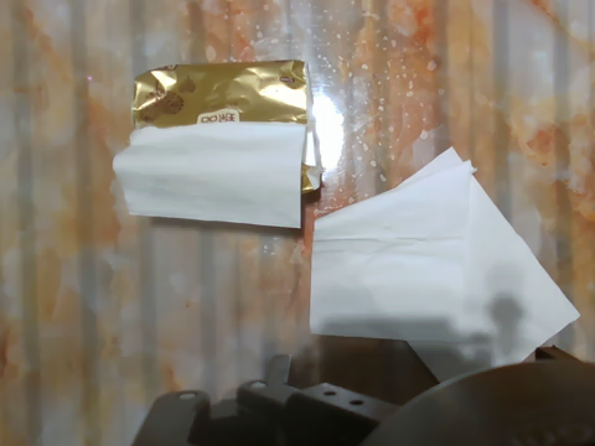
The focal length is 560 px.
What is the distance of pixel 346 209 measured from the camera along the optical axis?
42.2 cm

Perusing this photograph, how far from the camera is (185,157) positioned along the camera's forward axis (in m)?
0.353

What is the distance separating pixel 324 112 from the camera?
0.424 m

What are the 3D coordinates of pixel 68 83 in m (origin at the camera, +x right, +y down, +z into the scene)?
(-0.172, -0.105, 0.431)

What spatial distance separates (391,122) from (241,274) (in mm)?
162

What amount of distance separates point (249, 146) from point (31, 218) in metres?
0.194

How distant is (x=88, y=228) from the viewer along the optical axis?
17.02 inches

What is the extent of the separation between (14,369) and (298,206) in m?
0.262

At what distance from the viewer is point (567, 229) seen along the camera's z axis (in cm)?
41.9

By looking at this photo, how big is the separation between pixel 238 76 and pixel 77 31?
14.6 centimetres

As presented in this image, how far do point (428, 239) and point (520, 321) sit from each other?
0.094 m

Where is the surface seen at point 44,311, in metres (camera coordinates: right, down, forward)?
(-0.193, 0.067, 0.435)

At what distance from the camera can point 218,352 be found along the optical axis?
430 millimetres

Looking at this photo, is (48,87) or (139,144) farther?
(48,87)

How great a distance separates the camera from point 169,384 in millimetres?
432

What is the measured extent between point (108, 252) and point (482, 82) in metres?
0.311

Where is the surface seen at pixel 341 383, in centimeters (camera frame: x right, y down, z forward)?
(3.4, 12.3, 42.8)

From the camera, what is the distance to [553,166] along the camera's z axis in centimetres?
41.8

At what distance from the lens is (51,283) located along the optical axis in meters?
0.434

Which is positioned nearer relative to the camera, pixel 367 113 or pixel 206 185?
pixel 206 185

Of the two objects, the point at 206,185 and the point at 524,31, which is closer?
the point at 206,185
